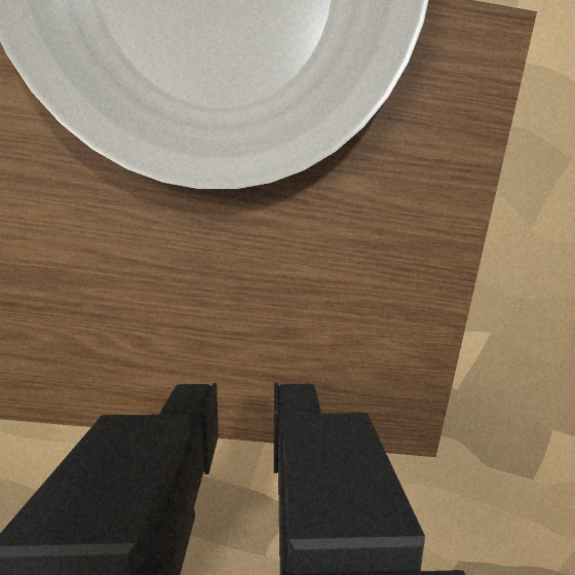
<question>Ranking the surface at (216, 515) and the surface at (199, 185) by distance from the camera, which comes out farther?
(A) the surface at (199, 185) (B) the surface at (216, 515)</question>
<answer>(B)</answer>
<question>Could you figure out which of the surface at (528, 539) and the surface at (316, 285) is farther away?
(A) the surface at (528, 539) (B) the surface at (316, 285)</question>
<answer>(A)</answer>
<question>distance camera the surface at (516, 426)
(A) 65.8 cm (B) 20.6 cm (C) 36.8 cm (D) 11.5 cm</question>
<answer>(B)</answer>
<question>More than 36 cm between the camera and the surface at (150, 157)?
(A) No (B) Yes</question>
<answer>(A)</answer>
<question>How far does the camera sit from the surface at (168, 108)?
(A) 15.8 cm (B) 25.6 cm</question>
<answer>(A)</answer>
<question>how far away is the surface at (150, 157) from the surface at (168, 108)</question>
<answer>2.8 cm</answer>
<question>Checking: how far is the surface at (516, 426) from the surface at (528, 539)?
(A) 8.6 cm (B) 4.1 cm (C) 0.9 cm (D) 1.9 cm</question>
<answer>(A)</answer>
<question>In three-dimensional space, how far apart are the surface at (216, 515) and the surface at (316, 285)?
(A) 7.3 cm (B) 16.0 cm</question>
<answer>(B)</answer>
